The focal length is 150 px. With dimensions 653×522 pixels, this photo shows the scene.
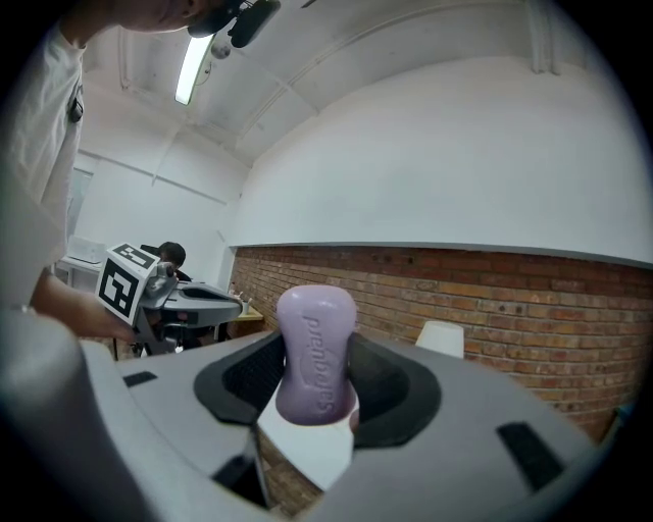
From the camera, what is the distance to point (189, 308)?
0.512ft

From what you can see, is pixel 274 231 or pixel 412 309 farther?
pixel 274 231

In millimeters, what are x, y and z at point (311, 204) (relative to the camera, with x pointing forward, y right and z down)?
(1074, -61, -385)

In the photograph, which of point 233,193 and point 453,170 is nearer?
point 453,170

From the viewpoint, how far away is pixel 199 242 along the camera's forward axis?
1.912 metres

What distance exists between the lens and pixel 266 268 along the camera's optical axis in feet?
5.049

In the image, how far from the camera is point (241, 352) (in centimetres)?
6.2

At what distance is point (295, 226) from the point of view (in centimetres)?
113.7

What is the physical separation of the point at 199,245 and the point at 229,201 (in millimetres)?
833

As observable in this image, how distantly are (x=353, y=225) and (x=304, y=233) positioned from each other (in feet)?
1.233

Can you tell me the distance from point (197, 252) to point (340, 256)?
2.111m

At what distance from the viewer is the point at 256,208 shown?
1724mm

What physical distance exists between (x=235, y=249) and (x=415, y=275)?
2451mm

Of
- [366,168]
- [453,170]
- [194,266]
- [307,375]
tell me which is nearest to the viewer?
[307,375]

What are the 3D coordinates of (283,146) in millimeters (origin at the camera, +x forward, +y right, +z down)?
(1759, -491, -1481)

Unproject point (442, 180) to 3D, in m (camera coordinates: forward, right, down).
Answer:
(0.542, 0.545, -0.344)

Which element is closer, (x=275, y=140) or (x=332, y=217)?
(x=332, y=217)

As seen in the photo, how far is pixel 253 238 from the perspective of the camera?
5.191ft

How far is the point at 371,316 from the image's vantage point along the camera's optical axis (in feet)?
2.503

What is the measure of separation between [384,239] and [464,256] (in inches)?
14.98

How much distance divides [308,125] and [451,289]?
204.1 centimetres

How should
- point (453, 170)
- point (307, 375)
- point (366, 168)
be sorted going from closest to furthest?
point (307, 375), point (453, 170), point (366, 168)

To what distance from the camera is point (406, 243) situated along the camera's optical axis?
626 millimetres
